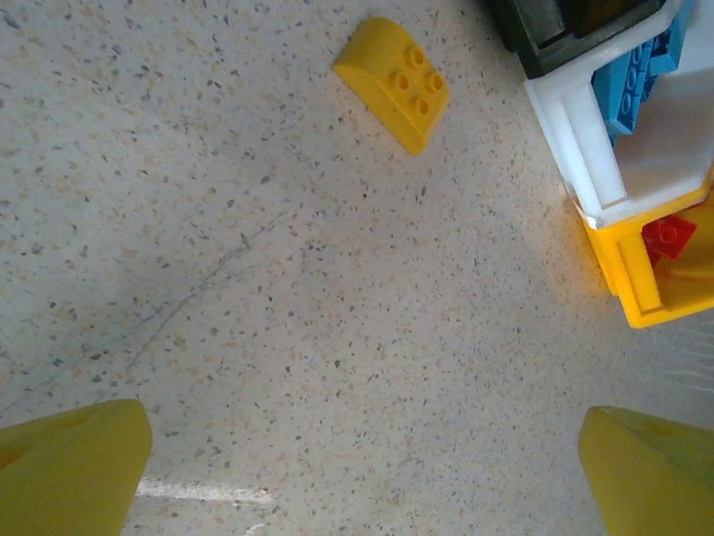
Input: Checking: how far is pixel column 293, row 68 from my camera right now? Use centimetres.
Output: 19.0 cm
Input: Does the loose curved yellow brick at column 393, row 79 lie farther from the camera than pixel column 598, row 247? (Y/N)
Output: N
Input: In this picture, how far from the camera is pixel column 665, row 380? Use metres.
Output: 0.502 m
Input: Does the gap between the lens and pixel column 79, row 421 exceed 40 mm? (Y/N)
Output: Y
